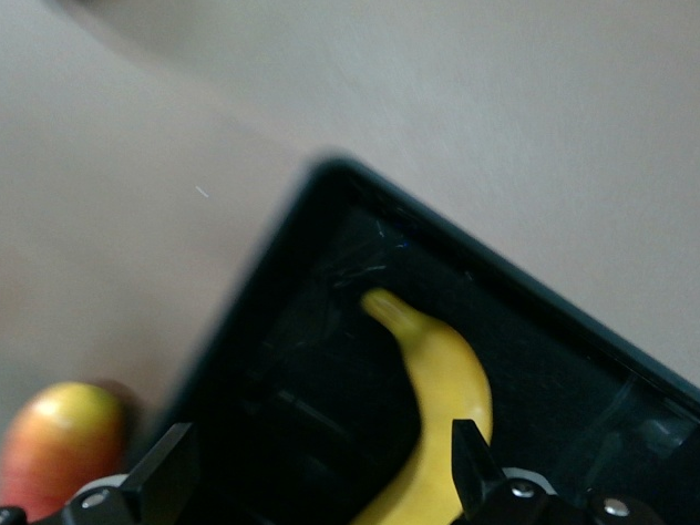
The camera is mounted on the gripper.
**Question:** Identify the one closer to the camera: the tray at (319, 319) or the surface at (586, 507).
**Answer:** the surface at (586, 507)

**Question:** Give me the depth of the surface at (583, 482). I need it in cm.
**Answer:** 24.8 centimeters from the camera.

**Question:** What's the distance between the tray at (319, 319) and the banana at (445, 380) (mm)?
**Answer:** Just about 83 millimeters.

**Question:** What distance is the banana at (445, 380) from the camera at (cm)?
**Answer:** It's about 22.0 centimeters away.

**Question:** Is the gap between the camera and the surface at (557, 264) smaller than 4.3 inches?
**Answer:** No.

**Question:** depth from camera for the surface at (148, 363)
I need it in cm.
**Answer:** Depth: 28.3 centimeters.

